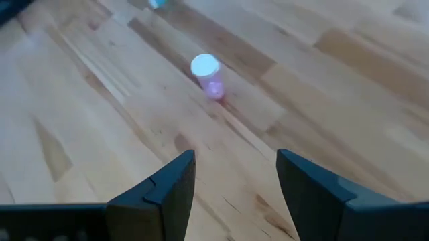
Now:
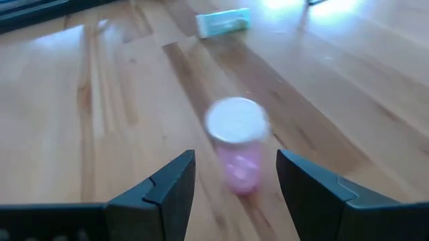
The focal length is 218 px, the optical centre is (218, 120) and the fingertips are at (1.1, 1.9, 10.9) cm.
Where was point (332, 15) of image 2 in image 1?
out of view
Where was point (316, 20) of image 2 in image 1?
out of view
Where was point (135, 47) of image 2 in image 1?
[105, 31]
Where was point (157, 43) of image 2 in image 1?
[121, 22]
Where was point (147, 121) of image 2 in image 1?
[148, 82]
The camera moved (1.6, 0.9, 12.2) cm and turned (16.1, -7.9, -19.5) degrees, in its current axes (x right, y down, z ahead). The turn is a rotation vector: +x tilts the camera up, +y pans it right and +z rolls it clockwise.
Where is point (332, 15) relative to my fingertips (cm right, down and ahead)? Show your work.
In image 1: out of view, so can't triangulate
Depth by eye ≈ 26.0 cm
Right of the camera ≈ 13.7 cm
Down from the camera ≈ -12.7 cm
From the fingertips = (right, down, depth) - fingertips = (13.7, -12.7, 26.0) - (1.1, 1.9, 10.9) = (12.6, -14.6, 15.1) cm
Between the fingers? no
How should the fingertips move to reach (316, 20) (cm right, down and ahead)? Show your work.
In image 1: out of view, so can't triangulate
Depth by eye ≈ 25.7 cm
Right of the camera ≈ 11.6 cm
Down from the camera ≈ -12.0 cm
From the fingertips = (right, down, depth) - fingertips = (11.6, -12.0, 25.7) - (1.1, 1.9, 10.9) = (10.5, -13.9, 14.8) cm
Between the fingers? no
